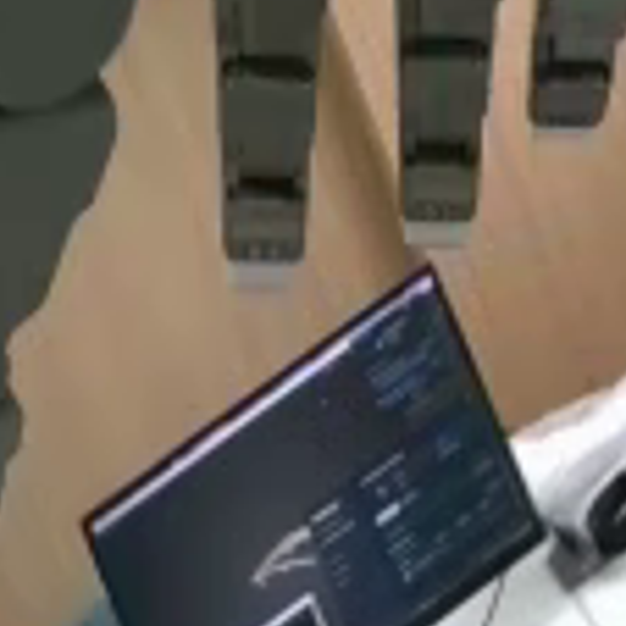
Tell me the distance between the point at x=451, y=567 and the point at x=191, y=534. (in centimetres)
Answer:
34.6 centimetres
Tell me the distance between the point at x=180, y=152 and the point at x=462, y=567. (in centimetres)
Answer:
195.1 centimetres
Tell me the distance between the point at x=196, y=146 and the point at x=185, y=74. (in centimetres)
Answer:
18.9 centimetres
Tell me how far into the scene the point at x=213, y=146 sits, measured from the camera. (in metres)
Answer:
2.713 metres
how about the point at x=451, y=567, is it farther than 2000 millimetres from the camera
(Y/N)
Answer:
N
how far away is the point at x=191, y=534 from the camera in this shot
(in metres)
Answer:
1.024 metres
